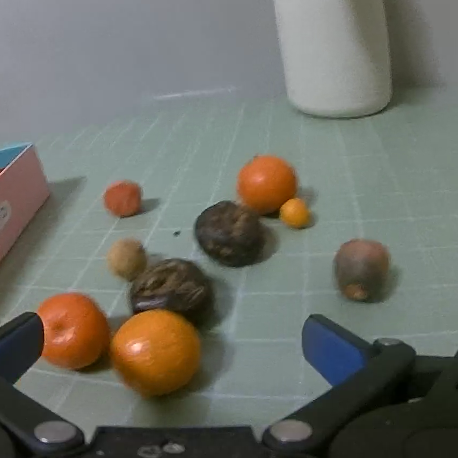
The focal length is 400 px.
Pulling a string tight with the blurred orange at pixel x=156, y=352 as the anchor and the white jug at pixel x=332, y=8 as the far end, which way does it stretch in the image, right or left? Right.
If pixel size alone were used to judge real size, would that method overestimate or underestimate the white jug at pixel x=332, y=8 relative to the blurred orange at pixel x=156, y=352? Underestimate.
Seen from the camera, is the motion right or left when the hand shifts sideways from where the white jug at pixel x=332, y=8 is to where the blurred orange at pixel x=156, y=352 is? Left.
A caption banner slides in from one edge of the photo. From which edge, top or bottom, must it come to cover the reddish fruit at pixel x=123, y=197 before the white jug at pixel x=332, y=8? Bottom.
